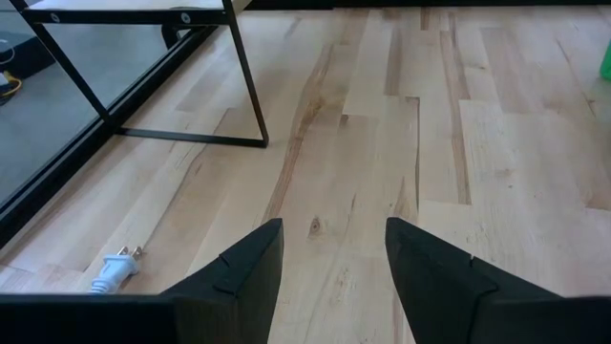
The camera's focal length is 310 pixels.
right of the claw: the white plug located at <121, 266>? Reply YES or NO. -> NO
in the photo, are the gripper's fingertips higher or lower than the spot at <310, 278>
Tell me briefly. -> In the photo, the gripper's fingertips appear higher than the spot at <310, 278>.
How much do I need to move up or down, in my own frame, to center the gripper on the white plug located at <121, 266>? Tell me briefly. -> A correction of 9.0 centimetres down.
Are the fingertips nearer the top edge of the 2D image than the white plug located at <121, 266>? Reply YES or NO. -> YES.
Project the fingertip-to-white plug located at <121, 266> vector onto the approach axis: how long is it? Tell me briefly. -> 10.0 centimetres ahead.
